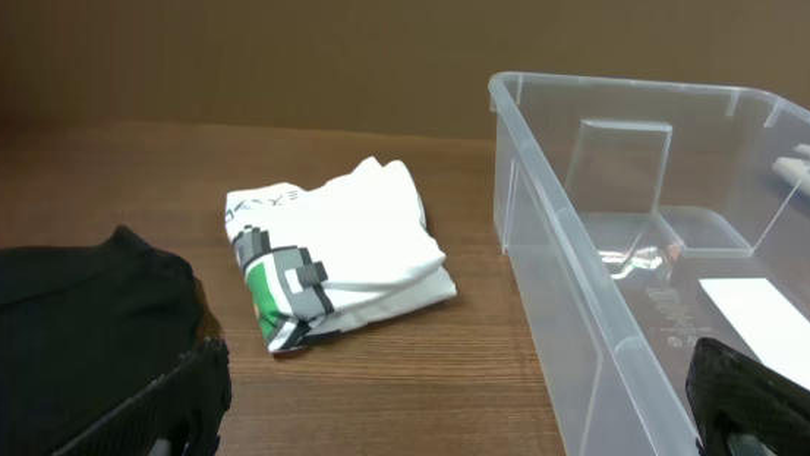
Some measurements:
**Determine how far the end effector tips are from the white printed shirt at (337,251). I need it in mm. Just the number.**
259

